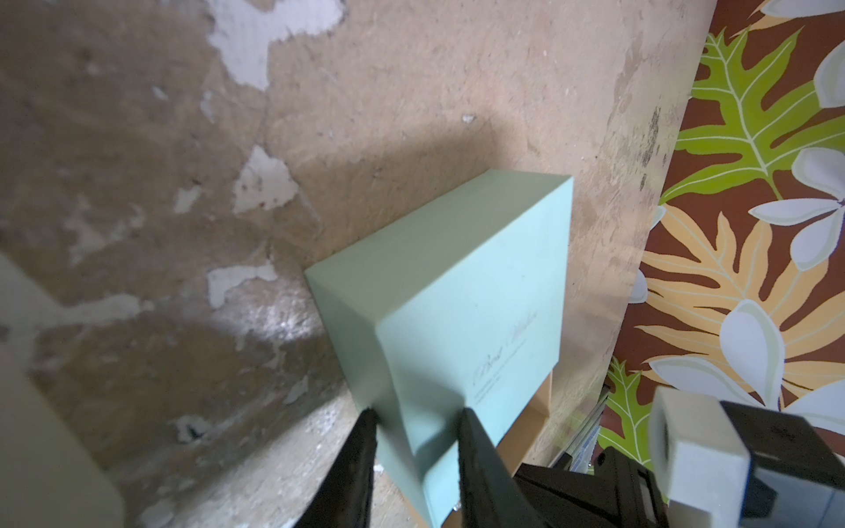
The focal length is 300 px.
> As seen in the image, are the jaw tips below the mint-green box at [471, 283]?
Yes.
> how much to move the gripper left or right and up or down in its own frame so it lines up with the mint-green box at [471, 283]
Right 1.4 centimetres, up 4.7 centimetres.
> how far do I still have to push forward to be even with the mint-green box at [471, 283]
~0.6 centimetres.
